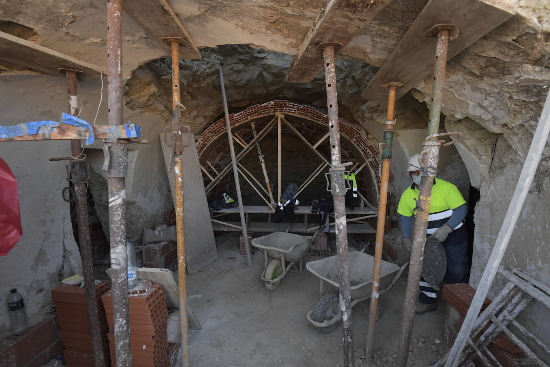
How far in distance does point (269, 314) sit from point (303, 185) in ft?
9.78

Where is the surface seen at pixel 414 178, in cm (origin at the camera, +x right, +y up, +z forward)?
(171, 6, 356)

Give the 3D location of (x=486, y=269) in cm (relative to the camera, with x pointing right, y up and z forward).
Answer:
(144, -59, 197)

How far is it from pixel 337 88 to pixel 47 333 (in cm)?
547

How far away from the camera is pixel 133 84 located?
4098 mm

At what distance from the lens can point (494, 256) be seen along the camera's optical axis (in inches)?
75.6

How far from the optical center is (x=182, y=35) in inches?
97.6

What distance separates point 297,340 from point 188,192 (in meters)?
3.20

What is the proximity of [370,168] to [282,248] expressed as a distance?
2.40m

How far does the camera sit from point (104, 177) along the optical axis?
464 centimetres

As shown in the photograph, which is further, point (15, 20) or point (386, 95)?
point (386, 95)

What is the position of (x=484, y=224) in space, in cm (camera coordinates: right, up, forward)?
(231, -45, 318)

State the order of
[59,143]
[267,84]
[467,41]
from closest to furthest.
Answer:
[467,41] → [59,143] → [267,84]

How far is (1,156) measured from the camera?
9.06 ft

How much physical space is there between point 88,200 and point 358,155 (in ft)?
17.8

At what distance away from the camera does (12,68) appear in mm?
2541

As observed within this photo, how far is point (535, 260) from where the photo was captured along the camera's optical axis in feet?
8.02

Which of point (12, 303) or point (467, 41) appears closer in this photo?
point (467, 41)

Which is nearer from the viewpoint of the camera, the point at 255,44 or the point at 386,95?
the point at 255,44

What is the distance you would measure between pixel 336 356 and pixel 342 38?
319 centimetres

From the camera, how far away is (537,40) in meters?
2.01

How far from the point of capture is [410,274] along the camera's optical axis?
7.60 feet

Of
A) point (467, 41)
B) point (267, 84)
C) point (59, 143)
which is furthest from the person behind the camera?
point (267, 84)
